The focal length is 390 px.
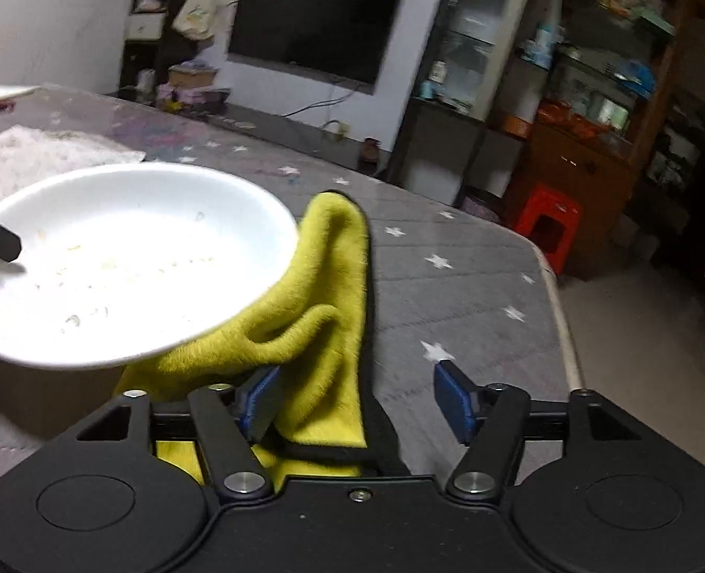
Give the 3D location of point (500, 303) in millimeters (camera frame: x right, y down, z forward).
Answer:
(131, 16, 332)

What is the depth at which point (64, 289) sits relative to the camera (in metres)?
0.195

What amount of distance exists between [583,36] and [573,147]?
0.750m

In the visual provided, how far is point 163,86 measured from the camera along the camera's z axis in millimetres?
2043

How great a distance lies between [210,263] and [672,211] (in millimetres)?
4311

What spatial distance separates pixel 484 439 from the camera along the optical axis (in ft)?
0.226

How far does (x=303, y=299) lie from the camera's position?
0.178m

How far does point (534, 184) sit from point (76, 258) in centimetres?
204.1

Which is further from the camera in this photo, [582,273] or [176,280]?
[582,273]

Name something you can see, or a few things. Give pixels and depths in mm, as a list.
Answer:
- bowl (124, 259): 233 mm
- yellow cloth (328, 290): 202 mm

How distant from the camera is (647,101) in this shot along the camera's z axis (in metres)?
1.628

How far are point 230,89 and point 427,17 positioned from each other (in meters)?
1.349

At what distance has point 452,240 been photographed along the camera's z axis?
1.369 ft

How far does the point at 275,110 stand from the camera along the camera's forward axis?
2.288 m

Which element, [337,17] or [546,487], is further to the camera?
[337,17]

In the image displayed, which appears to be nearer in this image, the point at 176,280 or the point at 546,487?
the point at 546,487

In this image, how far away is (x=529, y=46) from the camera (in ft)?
4.929

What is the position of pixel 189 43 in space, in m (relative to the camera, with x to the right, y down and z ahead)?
(-1.111, -1.624, 2.107)
